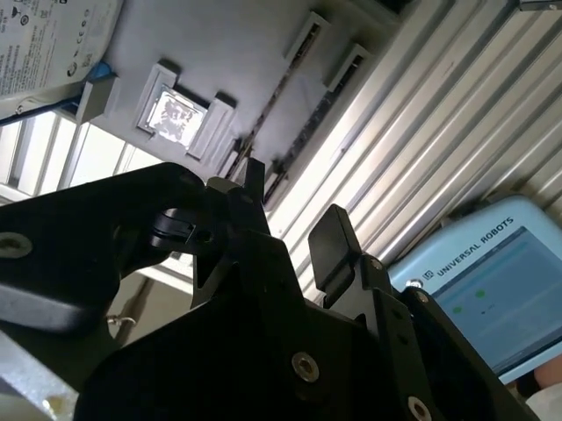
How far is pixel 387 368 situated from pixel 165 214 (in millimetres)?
67

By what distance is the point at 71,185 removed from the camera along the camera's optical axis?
31.3 cm

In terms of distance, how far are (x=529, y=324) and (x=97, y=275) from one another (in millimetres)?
430

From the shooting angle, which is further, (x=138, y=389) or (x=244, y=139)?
(x=244, y=139)

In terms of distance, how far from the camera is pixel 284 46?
0.820 ft

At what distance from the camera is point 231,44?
249 millimetres

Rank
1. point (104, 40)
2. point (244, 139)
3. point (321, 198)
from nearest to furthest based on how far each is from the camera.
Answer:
point (104, 40) → point (244, 139) → point (321, 198)

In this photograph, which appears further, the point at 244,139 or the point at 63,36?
the point at 244,139

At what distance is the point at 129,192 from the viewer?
0.092 meters

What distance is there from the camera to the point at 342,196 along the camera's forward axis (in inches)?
12.63

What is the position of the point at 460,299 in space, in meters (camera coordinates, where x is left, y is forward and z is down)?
(-0.180, 0.344, 0.090)

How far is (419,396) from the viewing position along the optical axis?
0.218 ft

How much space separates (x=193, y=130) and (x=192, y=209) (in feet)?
0.615

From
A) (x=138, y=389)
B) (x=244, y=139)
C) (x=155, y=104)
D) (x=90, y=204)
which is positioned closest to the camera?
(x=138, y=389)

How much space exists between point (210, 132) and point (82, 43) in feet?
0.330

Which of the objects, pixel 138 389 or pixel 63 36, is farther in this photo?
pixel 63 36

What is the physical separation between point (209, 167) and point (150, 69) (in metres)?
0.085

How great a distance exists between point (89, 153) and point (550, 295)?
454 mm

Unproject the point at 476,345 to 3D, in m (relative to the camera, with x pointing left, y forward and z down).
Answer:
(-0.215, 0.377, 0.149)

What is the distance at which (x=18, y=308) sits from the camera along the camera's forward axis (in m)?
0.060

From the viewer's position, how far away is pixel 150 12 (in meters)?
0.239

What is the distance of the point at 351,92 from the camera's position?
271mm

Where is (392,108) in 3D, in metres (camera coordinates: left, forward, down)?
(-0.091, 0.281, -0.083)
